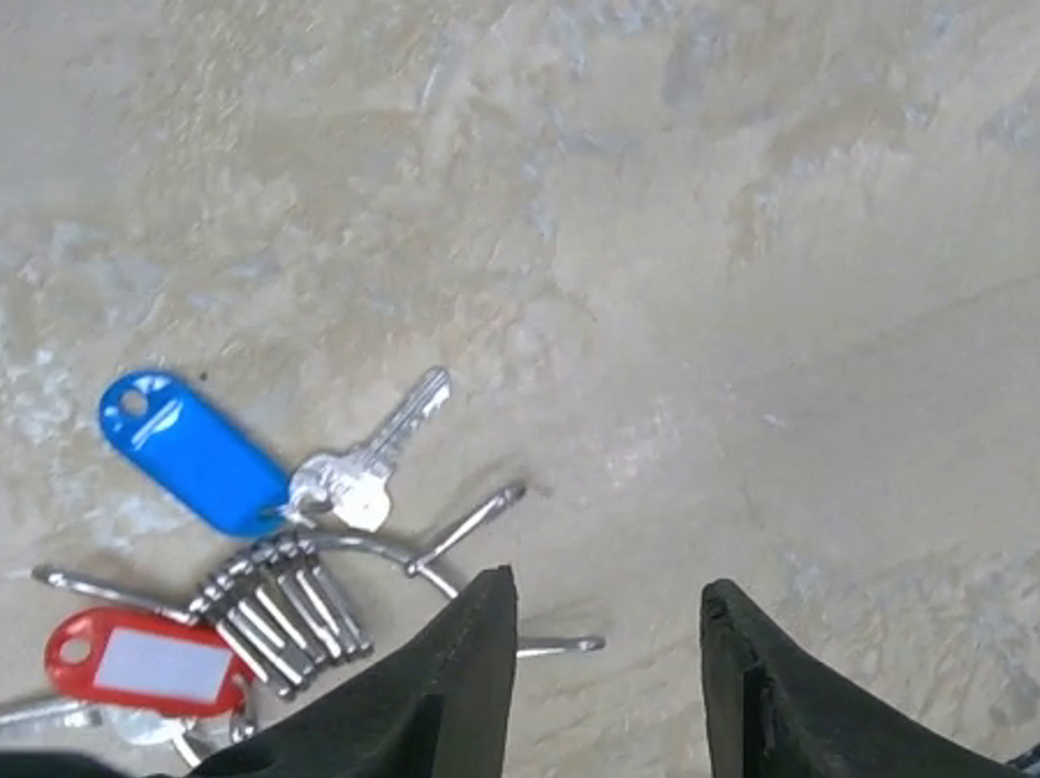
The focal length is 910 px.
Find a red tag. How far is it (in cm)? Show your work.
Location: (114, 656)
Edges: (46, 643), (249, 682)
Apparent span = sqrt((249 - 46)^2 + (682 - 643)^2) = 207 px
True span ≈ 4.9 cm
Depth = focal length * true span / apparent span = 910 * 4.9 / 207 = 21.5 cm
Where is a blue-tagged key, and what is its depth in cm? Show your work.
Location: (160, 424)
Edges: (111, 384), (279, 522)
Apparent span = sqrt((279 - 111)^2 + (522 - 384)^2) = 217 px
True span ≈ 4.9 cm
Depth = focal length * true span / apparent span = 910 * 4.9 / 217 = 20.5 cm
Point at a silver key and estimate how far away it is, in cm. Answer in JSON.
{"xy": [346, 485], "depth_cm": 23.2}
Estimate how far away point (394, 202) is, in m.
0.214
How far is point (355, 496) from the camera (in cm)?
23.3
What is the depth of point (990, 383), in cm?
28.7
